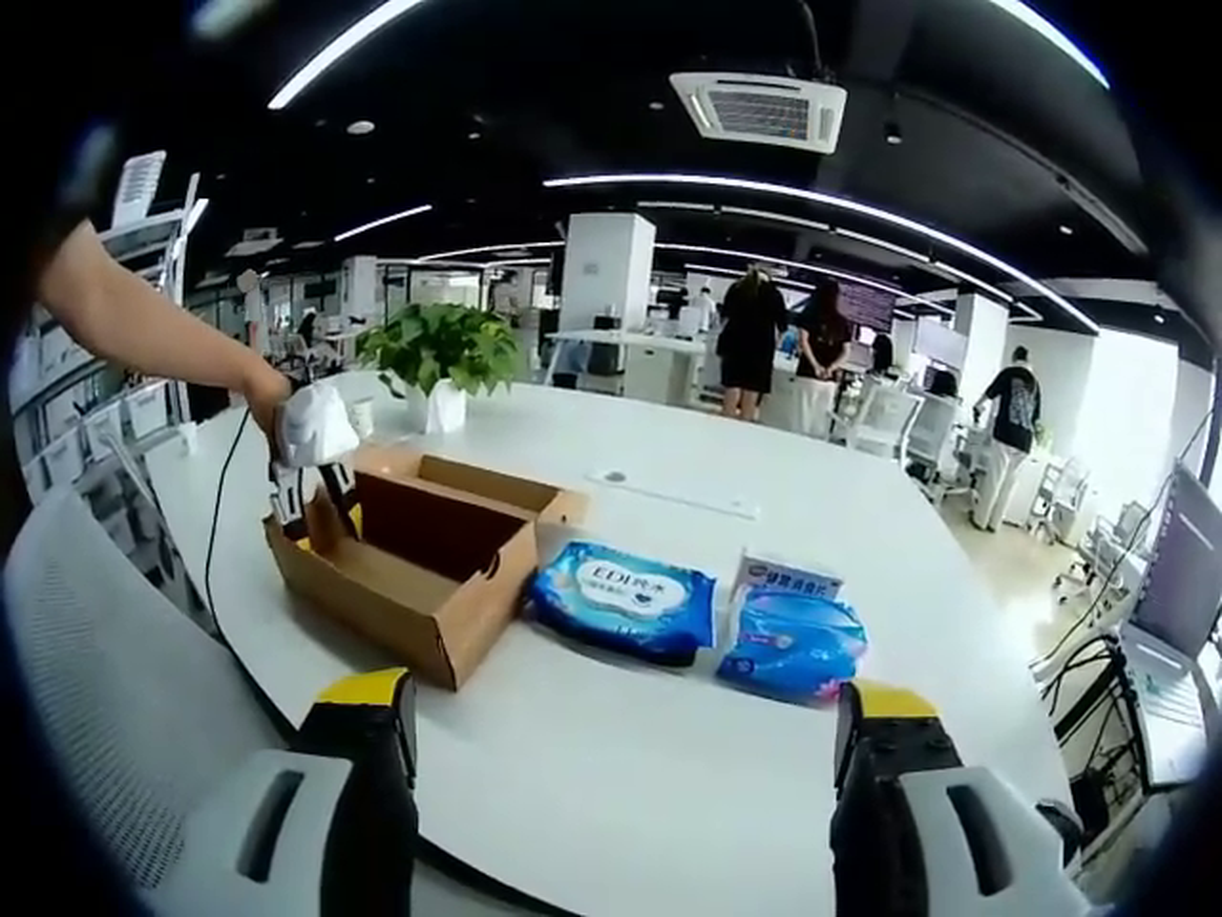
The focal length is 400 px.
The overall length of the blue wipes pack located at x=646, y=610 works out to 17.7 cm.
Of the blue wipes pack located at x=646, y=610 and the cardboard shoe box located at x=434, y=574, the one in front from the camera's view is the blue wipes pack.
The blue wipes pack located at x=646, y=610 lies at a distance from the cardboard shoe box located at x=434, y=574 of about 24.6 cm.
